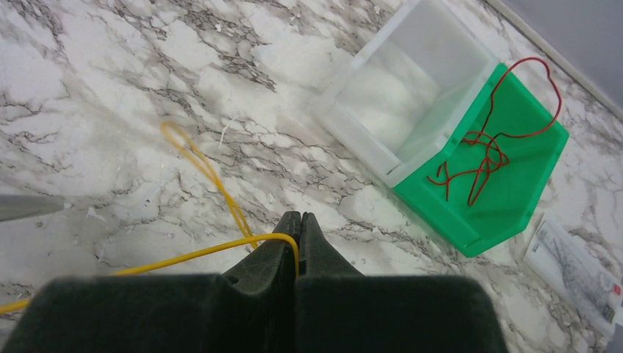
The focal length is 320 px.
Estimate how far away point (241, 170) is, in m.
0.324
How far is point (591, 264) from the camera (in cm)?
44.2
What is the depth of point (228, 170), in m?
0.320
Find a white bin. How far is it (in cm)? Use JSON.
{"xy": [392, 106], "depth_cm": 39.0}
